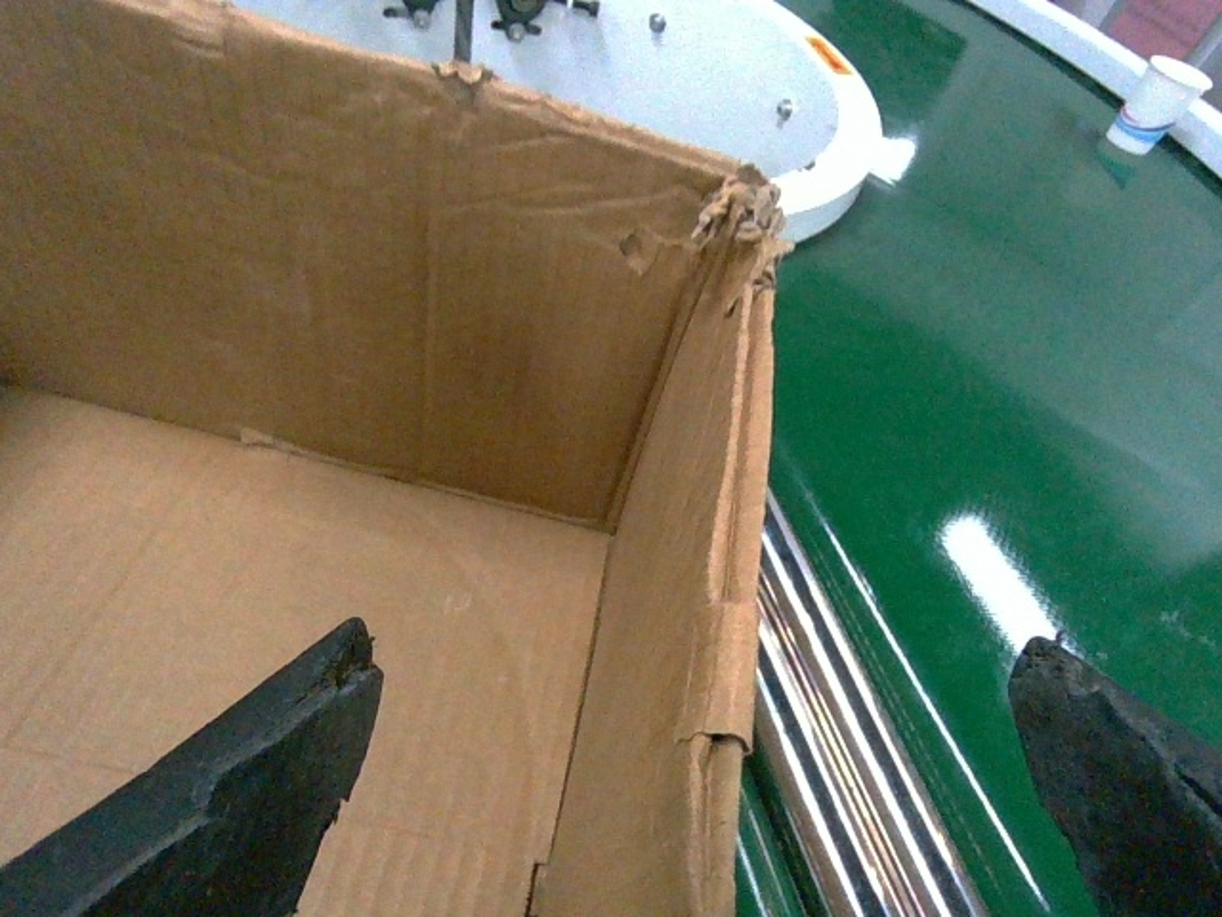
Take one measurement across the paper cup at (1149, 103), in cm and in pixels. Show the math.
Actual size ≈ 6.1 cm
Endpoints: (1131, 91), (1176, 121)
Apparent size = √((1176 - 1131)² + (121 - 91)²) = 54 px
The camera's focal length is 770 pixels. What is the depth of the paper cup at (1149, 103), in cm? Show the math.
Depth = focal length × actual size / apparent size = 770 × 6.1 / 54 = 87.0 cm
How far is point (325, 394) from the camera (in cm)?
33.1
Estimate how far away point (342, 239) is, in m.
0.268
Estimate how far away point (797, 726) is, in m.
0.351
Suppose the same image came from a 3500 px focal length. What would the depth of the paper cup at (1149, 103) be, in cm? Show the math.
Depth = focal length × actual size / apparent size = 3500 × 6.1 / 54 = 395.4 cm
